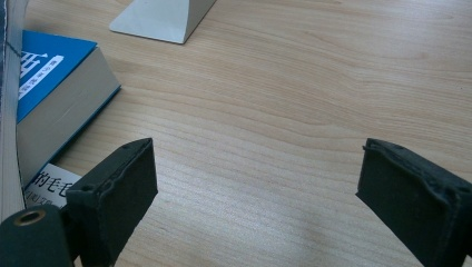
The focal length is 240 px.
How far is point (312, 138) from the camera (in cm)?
15.6
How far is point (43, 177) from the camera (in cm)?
13.7
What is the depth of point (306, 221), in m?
0.129
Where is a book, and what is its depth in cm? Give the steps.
Position in the image: (69, 85)
Endpoints: (18, 107), (96, 113)
Span in pixels = sqrt((96 - 18)^2 + (113 - 107)^2) = 78 px
Actual span: about 4.5 cm
Distance from the camera = focal length * actual span / span in pixels = 240 * 4.5 / 78 = 13.8 cm
